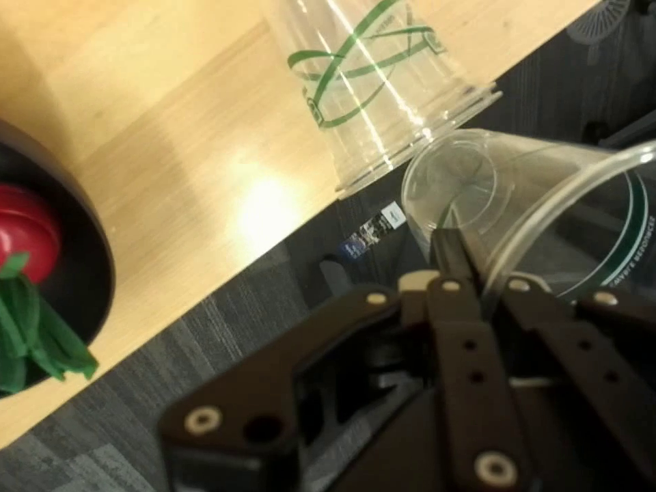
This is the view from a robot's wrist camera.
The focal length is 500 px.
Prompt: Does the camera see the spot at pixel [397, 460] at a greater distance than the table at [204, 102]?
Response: No

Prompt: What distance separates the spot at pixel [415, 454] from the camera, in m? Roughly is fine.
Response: Around 0.08 m

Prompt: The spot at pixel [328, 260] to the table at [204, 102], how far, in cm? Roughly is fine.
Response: Around 110 cm

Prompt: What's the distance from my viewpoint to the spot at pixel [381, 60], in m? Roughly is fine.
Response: Around 0.28 m

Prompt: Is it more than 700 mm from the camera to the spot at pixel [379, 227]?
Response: Yes

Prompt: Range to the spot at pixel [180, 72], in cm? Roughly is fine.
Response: Around 29 cm

